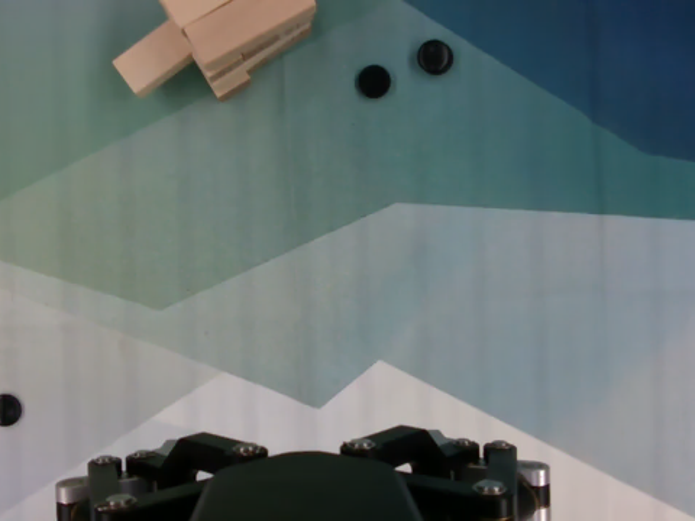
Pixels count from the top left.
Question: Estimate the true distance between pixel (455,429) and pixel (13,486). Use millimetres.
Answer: 305 mm

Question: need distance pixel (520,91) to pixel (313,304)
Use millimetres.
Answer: 202 mm

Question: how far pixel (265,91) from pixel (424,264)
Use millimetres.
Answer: 160 mm

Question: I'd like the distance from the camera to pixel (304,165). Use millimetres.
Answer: 447 mm

